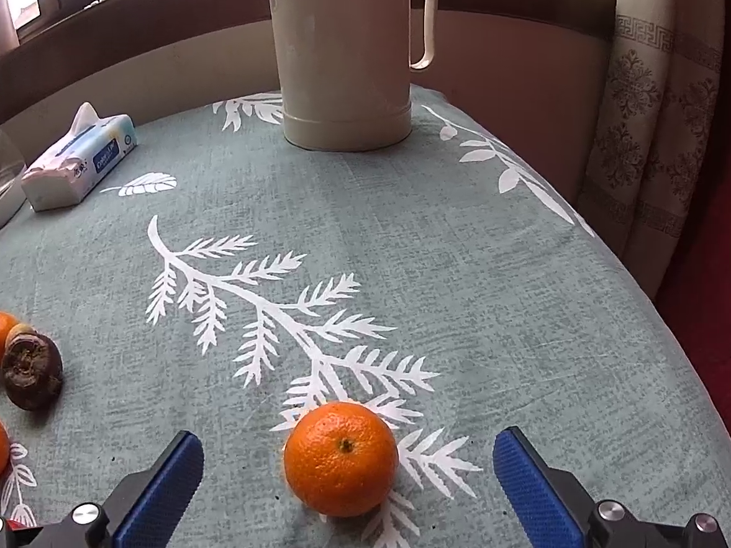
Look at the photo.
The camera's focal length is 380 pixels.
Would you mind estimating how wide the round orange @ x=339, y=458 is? 1.5 inches
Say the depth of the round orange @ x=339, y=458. 4.5 inches
